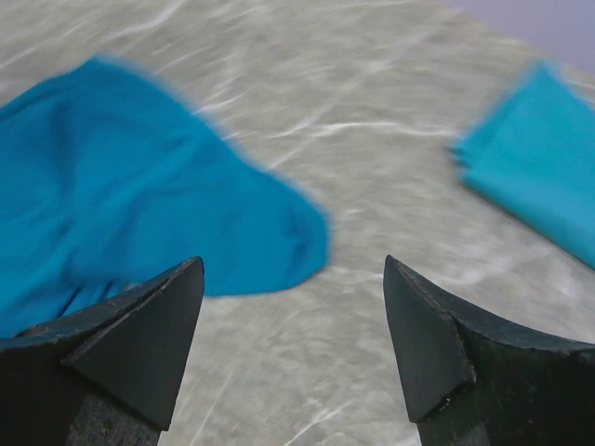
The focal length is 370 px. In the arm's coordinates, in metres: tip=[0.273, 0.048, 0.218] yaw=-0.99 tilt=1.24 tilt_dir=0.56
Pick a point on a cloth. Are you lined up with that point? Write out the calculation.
Cloth: pixel (527, 157)
Going straight down, the gripper lands at: (285, 319)
Offset right in the picture ≈ 0.259 m
Offset up in the picture ≈ 0.173 m
Picture right, in the arm's axes = (cos(yaw), sin(yaw)) = (cos(-0.99), sin(-0.99)) = (0.549, -0.836)
Picture up, in the arm's axes = (-sin(yaw), cos(yaw)) = (0.836, 0.549)
Move = offset right × picture right + offset up × picture up = 0.259 × (0.549, -0.836) + 0.173 × (0.836, 0.549) = (0.287, -0.122) m
Goal = tip + move = (0.273, 0.048) + (0.287, -0.122) = (0.560, -0.074) m
Distance to move = √(0.287² + (-0.122)²) = 0.312 m
Lined up (within 0.02 m)? 0.312 ≥ 0.02, so no
